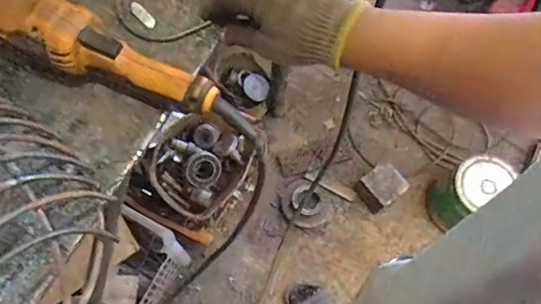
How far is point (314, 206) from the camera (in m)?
1.30
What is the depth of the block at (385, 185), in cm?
133.0
